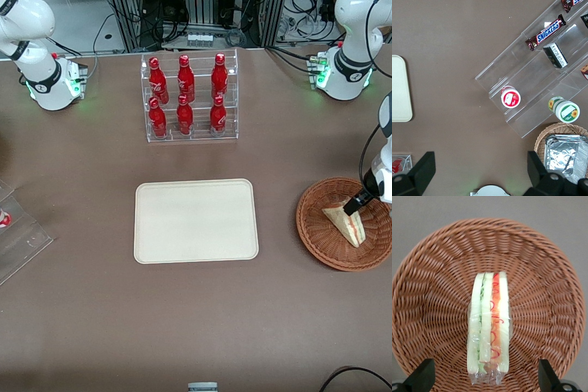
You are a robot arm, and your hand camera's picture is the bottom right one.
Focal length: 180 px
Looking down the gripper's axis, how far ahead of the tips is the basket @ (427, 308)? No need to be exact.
14 centimetres in the pointing direction.

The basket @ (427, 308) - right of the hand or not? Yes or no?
No

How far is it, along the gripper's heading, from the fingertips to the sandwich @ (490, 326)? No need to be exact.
Still 6 centimetres.

